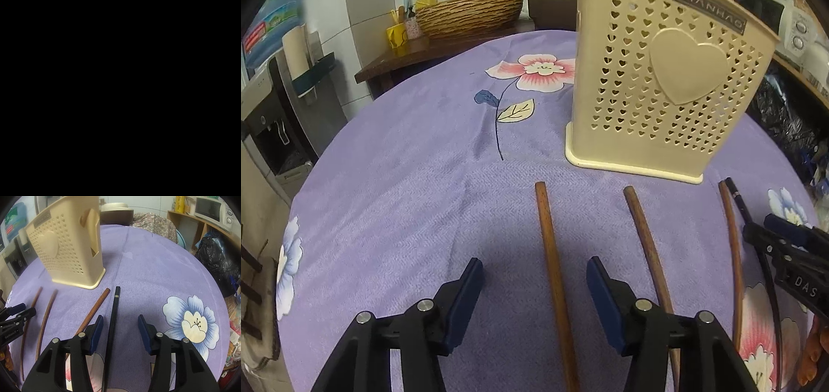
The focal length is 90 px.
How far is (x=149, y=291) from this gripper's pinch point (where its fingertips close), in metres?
0.068

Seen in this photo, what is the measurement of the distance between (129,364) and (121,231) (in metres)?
0.445

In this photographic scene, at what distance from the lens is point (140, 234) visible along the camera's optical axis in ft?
1.072

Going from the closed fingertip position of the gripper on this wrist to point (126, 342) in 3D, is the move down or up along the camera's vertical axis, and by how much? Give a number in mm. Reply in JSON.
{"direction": "down", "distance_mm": 27}

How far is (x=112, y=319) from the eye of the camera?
0.410ft

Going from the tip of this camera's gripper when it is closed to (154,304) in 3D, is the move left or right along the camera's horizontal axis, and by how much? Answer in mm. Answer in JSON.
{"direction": "right", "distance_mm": 52}

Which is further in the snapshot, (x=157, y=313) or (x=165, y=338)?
(x=157, y=313)

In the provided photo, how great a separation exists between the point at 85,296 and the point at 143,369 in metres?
0.144

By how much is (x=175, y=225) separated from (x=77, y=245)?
1.289m

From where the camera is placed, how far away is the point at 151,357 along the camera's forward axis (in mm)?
93

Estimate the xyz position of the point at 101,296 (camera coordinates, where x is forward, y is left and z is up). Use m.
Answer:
(0.145, 0.031, -0.006)

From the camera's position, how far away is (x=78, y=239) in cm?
8.9

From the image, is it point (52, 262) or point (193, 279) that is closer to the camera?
point (52, 262)

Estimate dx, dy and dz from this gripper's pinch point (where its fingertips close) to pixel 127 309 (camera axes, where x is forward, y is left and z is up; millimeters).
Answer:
(8, -9, 12)

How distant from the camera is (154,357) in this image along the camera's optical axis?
0.092 m

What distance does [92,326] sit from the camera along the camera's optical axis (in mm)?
93

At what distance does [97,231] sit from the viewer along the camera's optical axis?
117 mm

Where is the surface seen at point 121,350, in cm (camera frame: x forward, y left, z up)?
(10.2, -0.1, -7.2)

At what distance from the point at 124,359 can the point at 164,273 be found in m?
0.179

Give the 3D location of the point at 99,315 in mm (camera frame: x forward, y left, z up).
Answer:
(116, 27, -29)

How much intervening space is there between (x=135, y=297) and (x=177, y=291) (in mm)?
85

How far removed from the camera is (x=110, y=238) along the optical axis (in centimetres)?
30.8

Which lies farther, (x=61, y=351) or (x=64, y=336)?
(x=64, y=336)

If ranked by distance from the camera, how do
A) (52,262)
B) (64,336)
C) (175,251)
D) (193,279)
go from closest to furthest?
(64,336)
(52,262)
(193,279)
(175,251)

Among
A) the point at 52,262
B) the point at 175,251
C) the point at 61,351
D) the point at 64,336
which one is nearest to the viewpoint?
the point at 61,351

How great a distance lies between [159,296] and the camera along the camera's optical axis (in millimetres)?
148

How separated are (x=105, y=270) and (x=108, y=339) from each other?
138mm
